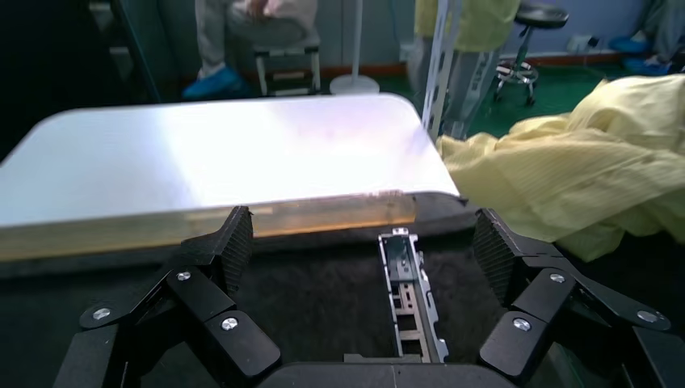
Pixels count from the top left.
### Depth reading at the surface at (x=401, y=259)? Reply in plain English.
I'd say 31.4 cm.

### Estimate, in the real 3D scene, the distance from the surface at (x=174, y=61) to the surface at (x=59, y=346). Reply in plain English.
I'd say 228.3 cm.

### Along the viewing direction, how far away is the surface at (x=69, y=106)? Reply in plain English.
165.4 cm from the camera.

